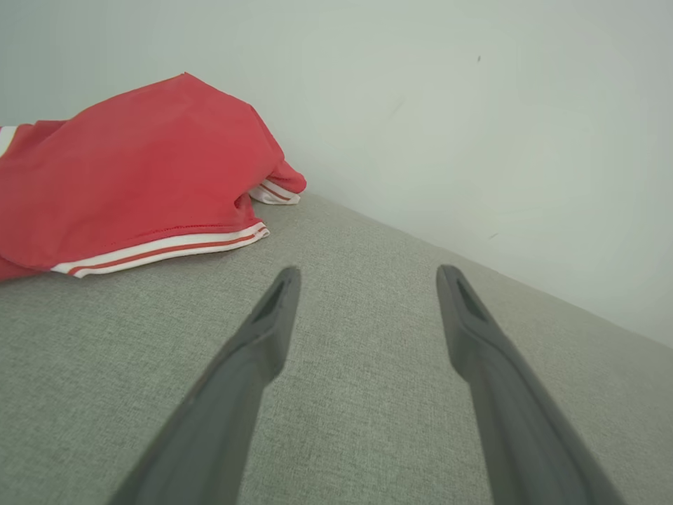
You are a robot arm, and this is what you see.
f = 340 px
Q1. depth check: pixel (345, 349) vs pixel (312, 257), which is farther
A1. pixel (312, 257)

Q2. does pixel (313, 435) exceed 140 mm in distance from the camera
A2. yes

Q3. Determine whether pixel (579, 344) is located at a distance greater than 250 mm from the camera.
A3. yes

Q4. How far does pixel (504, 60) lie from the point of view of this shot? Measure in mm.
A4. 502

